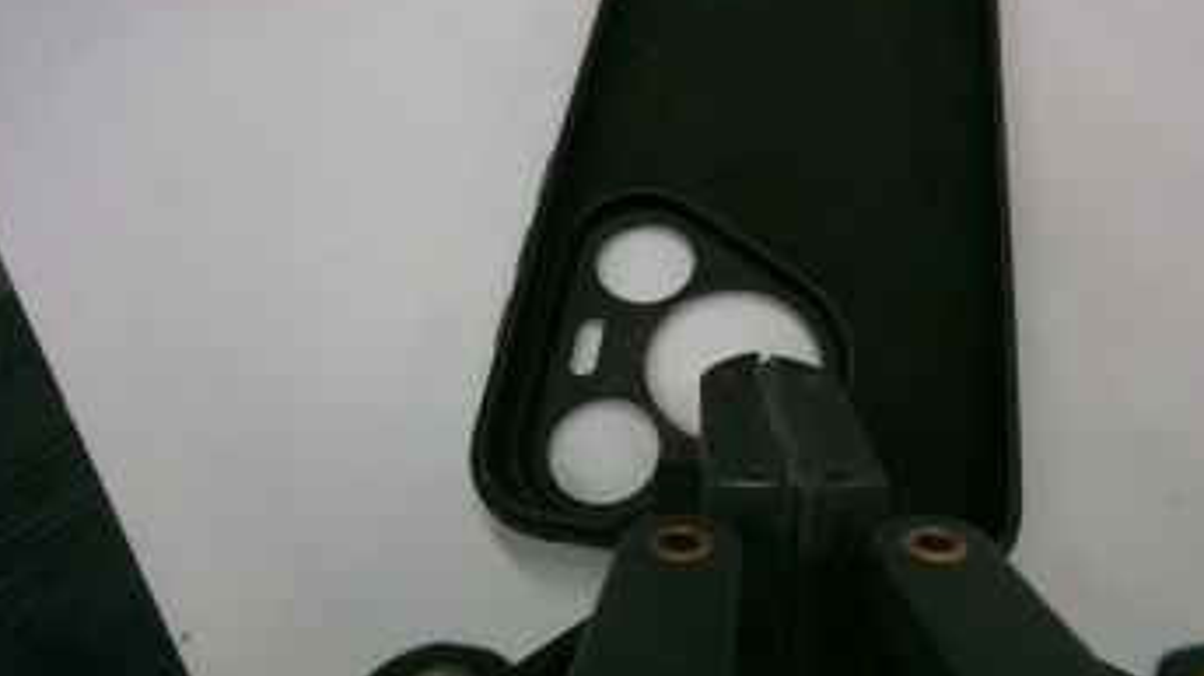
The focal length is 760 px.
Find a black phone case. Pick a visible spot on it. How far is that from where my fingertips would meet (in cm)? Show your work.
Where the fingertips would meet: pixel (758, 418), depth ~ 11.2 cm
Black phone case: pixel (778, 131), depth ~ 14.9 cm
Forward = object depth - fingertip depth = 14.9 - 11.2 = 3.7 cm
Right of the fingertips ~ 0.7 cm
Down from the fingertips ~ -5.4 cm
Distance = sqrt(forward**2 + right**2 + down**2) = sqrt(3.7**2 + 0.7**2 + (-5.4)**2) = 6.6 cm
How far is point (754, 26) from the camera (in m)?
0.16
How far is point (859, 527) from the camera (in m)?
0.07
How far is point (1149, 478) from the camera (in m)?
0.12
